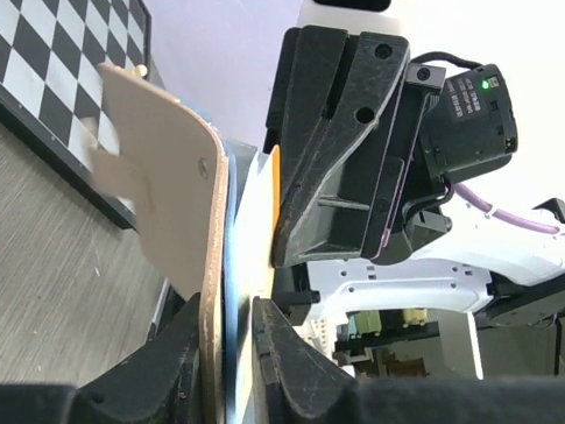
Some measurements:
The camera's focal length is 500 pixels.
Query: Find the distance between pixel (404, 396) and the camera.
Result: 3.4 cm
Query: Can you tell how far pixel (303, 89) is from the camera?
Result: 22.8 cm
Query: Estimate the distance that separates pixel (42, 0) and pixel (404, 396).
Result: 43.9 cm
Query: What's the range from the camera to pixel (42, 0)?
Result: 38.5 cm
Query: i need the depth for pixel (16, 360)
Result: 29.5 cm
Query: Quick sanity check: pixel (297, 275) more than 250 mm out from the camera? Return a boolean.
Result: True
